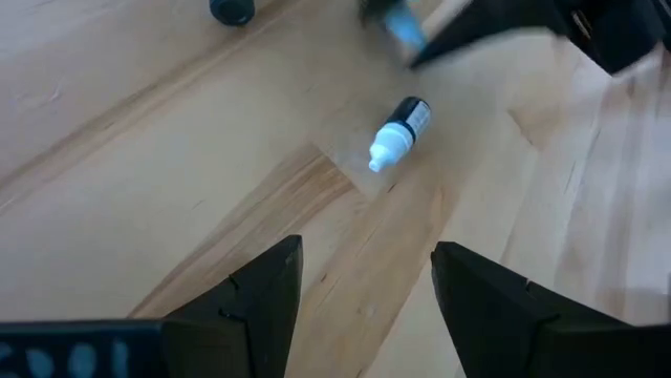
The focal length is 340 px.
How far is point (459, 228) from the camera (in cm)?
20.1
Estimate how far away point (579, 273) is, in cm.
25.5
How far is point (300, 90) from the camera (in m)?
0.168
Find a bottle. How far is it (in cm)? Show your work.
Pixel: (406, 124)
Edge pixels: (384, 125), (411, 146)
Span in pixels = √((411 − 384)² + (146 − 125)²) = 34 px
Real span ≈ 1.8 cm
Depth = focal length × real span / span in pixels = 340 × 1.8 / 34 = 18.0 cm
